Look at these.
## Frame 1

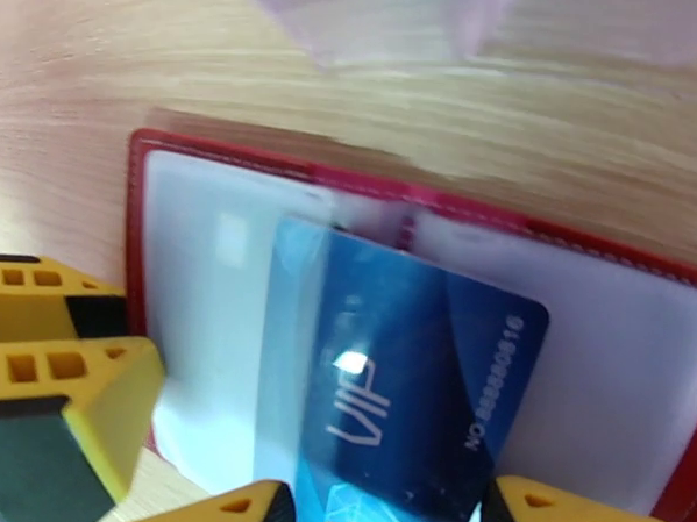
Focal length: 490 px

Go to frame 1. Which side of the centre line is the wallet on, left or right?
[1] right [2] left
[1]

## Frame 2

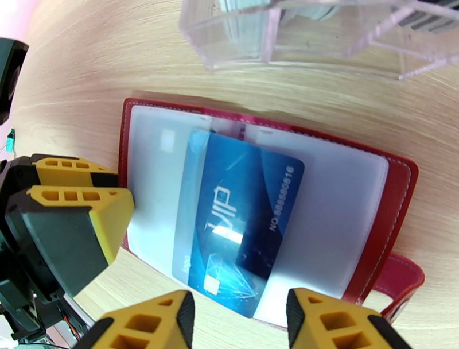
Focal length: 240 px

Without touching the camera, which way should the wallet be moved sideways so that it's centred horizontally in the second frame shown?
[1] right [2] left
[2]

